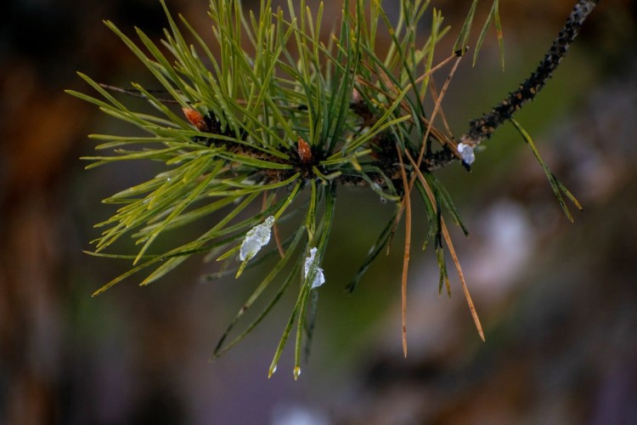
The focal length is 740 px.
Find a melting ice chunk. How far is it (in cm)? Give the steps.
Location: (256, 239)
Opposite edges: (240, 259), (273, 217)
Size in the image = √((273 - 240)² + (259 - 217)²) = 53 px
Real size ≈ 1.3 cm
Distance from the camera = focal length × real size / size in the image = 740 × 1.3 / 53 = 18.2 cm
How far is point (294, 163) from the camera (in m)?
0.189
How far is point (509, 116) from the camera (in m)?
0.180
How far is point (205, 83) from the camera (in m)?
0.182
